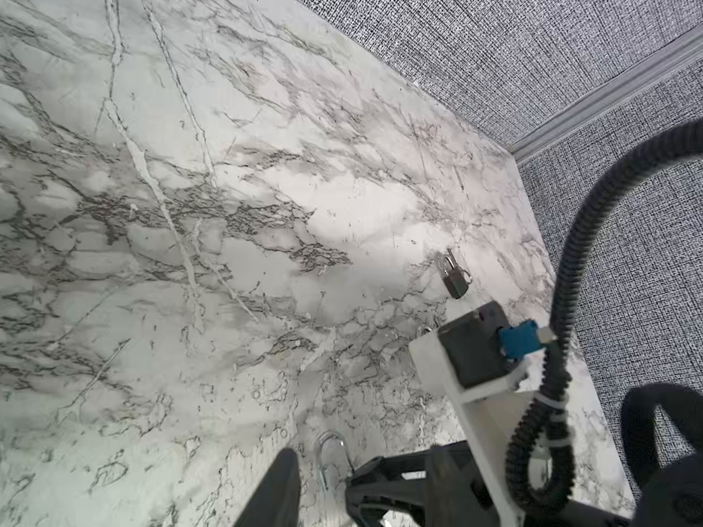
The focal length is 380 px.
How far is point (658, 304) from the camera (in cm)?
67.4
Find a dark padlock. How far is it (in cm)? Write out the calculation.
Pixel: (450, 271)
Edge pixels: (438, 258), (465, 291)
Size in the image = √((465 − 438)² + (291 − 258)²) = 43 px
Actual size ≈ 5.0 cm
Distance = focal length × actual size ÷ size in the image = 380 × 5.0 ÷ 43 = 44.2 cm
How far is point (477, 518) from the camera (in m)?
0.065
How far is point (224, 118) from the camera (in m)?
0.312
